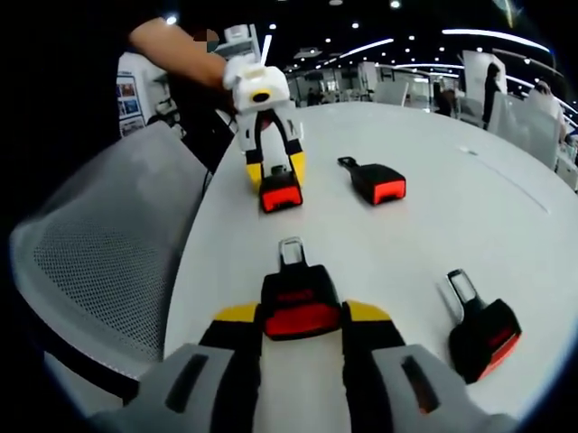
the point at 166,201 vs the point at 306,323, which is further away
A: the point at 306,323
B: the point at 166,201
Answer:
B
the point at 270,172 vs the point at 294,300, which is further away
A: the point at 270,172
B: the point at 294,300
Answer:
A
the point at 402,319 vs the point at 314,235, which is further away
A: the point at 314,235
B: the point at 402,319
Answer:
A
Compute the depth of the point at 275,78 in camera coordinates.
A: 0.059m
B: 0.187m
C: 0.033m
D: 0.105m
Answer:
B
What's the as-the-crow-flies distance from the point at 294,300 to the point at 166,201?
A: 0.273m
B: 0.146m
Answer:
A
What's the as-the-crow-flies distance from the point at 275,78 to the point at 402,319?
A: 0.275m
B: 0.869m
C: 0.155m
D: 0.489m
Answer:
A
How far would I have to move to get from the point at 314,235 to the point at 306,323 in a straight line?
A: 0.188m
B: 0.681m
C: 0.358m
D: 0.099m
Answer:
D
